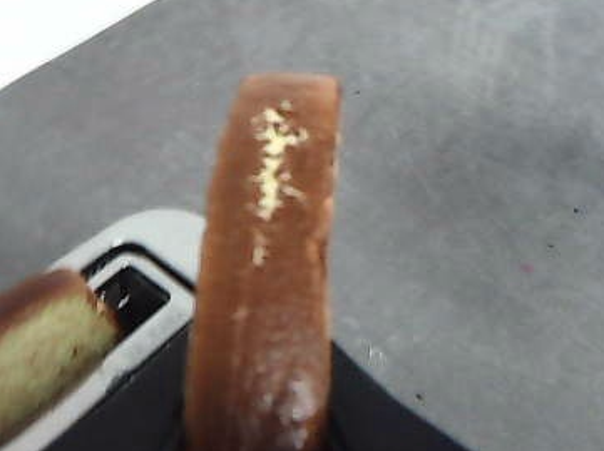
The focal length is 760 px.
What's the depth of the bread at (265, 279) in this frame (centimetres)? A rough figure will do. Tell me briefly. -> The bread at (265, 279) appears at a camera distance of 9 cm.
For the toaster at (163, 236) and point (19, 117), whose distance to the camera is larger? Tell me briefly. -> Of the toaster at (163, 236) and point (19, 117), the camera is farther from point (19, 117).
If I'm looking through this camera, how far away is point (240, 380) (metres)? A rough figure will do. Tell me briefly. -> The z-distance from the camera to point (240, 380) is 0.09 m.
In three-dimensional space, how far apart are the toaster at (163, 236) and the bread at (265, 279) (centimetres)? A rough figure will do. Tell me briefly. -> As the crow flies, the toaster at (163, 236) to the bread at (265, 279) is 34 cm.
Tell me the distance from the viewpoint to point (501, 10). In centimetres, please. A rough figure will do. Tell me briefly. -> Seen from the camera, point (501, 10) lies at a depth of 89 cm.
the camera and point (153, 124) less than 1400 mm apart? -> Yes
